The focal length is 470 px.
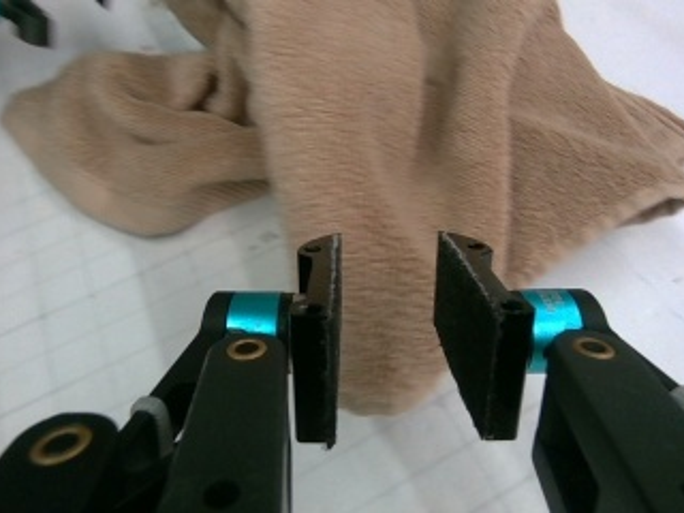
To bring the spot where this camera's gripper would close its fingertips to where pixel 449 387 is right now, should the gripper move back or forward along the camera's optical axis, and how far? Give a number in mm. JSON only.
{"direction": "forward", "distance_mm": 74}

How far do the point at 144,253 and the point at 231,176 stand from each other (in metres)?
0.058

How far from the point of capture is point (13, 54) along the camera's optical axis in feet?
1.080

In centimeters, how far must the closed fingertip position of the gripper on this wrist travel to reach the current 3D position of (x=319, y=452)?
9.5

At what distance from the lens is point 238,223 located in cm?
23.6

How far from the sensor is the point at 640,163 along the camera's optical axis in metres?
0.189

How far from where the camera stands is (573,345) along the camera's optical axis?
0.070m

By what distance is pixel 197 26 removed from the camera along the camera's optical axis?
26.4cm

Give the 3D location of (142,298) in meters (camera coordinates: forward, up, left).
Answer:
(0.217, -0.020, 0.094)

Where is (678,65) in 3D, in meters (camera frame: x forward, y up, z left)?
(0.274, 0.114, -0.200)

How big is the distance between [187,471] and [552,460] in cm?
5.4

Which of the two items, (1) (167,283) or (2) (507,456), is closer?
(2) (507,456)

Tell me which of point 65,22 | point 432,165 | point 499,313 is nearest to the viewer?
point 499,313

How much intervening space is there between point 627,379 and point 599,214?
5.71 inches

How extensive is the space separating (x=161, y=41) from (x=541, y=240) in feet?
0.938

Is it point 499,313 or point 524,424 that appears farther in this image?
point 524,424

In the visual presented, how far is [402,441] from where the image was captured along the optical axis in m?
0.177

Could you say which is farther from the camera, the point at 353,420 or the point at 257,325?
the point at 353,420

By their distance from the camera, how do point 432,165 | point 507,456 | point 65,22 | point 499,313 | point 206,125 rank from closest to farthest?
point 499,313, point 507,456, point 432,165, point 206,125, point 65,22

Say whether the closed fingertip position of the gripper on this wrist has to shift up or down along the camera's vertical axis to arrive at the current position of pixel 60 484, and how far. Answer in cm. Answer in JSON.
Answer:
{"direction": "down", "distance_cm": 1.8}

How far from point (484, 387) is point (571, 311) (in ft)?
0.065

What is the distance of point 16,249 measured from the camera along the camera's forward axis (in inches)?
9.39

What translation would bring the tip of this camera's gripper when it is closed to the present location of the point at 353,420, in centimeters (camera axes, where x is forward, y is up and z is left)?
(6.9, -5.8, 0.4)

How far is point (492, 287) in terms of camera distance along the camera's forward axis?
0.082 m

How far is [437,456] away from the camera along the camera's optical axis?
0.568 feet

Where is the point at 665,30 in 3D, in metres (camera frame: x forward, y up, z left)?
(0.291, 0.142, -0.204)

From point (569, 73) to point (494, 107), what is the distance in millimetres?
57
